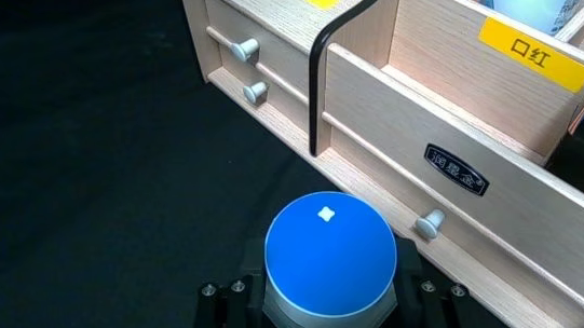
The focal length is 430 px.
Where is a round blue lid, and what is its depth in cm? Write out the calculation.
Location: (309, 258)
Opposite edges: (266, 254), (395, 254)
Size in the image = 395 - 266 = 129 px
Physical size: about 4.5 cm
Distance = focal length * physical size / size in the image = 430 * 4.5 / 129 = 15.0 cm
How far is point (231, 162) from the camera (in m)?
0.266
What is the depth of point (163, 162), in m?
0.266
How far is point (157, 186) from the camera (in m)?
0.254
